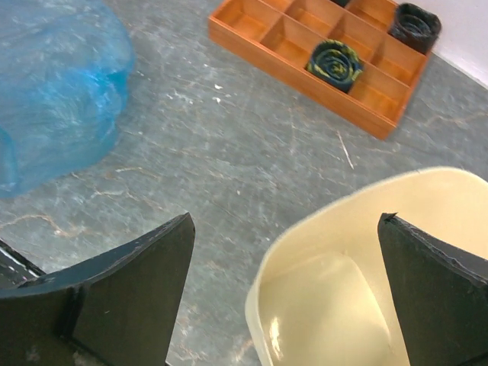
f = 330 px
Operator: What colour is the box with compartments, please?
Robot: Orange
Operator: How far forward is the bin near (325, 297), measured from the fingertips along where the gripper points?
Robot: That'd be 7.9 cm.
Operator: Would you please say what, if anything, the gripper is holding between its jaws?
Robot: The gripper isn't holding anything between its jaws.
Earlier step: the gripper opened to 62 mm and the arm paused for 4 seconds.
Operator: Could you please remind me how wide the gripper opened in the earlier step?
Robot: 62 mm
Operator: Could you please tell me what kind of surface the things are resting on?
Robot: A grey, marble-look surface
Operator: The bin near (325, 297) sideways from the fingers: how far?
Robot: About 5.1 cm right, I think.
